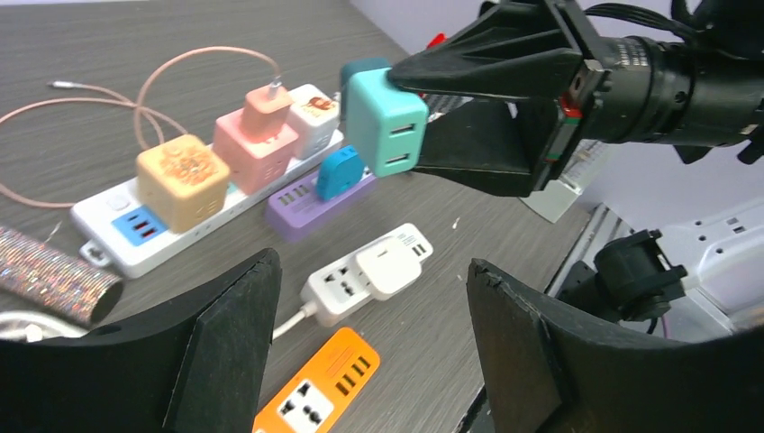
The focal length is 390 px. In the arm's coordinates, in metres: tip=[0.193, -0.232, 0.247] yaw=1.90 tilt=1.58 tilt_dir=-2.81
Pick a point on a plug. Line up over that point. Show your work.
Plug: at (388, 113)
Where the gripper would land: (275, 406)
Offset right in the picture ≈ -0.004 m
Offset up in the picture ≈ 0.059 m
Picture right, in the arm's axes = (cos(yaw), sin(yaw)) = (cos(1.90), sin(1.90)) = (-0.323, 0.946)
Picture up, in the arm's axes = (-sin(yaw), cos(yaw)) = (-0.946, -0.323)
Move = offset right * picture right + offset up * picture up = -0.004 * (-0.323, 0.946) + 0.059 * (-0.946, -0.323) = (-0.055, -0.023) m
Goal = tip + move = (0.193, -0.232) + (-0.055, -0.023) = (0.138, -0.255) m
Length of the move = sqrt((-0.055)^2 + (-0.023)^2) = 0.060 m
Lined up before the move (within 0.02 m)? 0.060 >= 0.02, so no
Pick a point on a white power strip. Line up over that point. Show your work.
White power strip: at (99, 211)
Where the gripper would land: (275, 406)
Offset right in the picture ≈ -0.176 m
Offset up in the picture ≈ 0.138 m
Picture right, in the arm's axes = (cos(yaw), sin(yaw)) = (cos(1.90), sin(1.90)) = (-0.323, 0.946)
Picture up, in the arm's axes = (-sin(yaw), cos(yaw)) = (-0.946, -0.323)
Move = offset right * picture right + offset up * picture up = -0.176 * (-0.323, 0.946) + 0.138 * (-0.946, -0.323) = (-0.074, -0.211) m
Goal = tip + move = (0.193, -0.232) + (-0.074, -0.211) = (0.119, -0.443) m
Length of the move = sqrt((-0.074)^2 + (-0.211)^2) = 0.224 m
Lined up before the move (within 0.02 m)? 0.224 >= 0.02, so no
